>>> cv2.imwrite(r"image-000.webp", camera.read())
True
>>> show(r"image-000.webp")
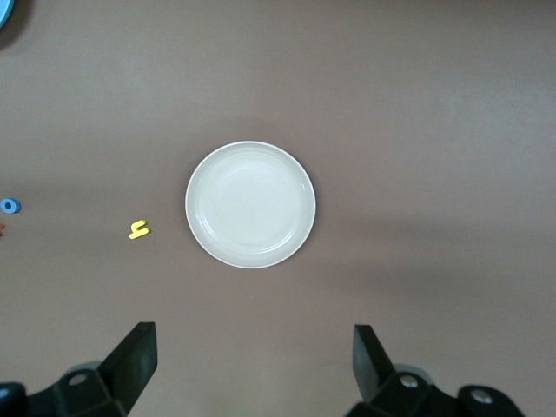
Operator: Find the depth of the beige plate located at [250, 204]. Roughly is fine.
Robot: 0.53 m
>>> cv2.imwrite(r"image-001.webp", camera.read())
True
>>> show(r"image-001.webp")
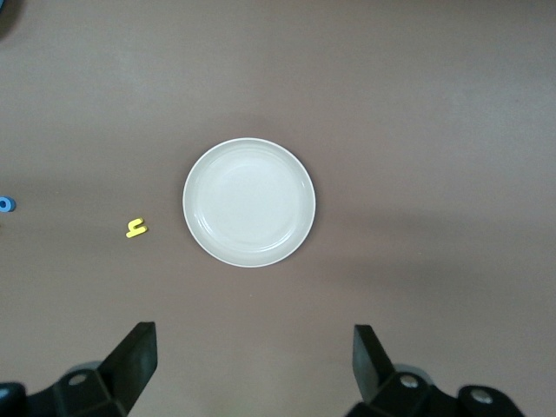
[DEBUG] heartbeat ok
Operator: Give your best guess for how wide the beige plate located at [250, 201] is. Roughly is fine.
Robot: 0.20 m
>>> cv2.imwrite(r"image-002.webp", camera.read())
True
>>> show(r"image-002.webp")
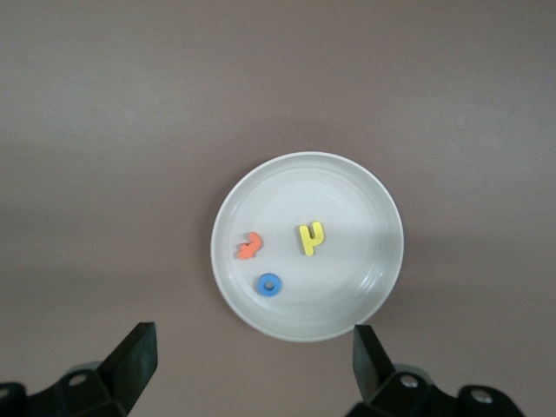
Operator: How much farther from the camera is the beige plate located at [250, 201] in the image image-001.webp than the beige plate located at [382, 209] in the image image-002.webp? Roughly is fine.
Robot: 0.17 m
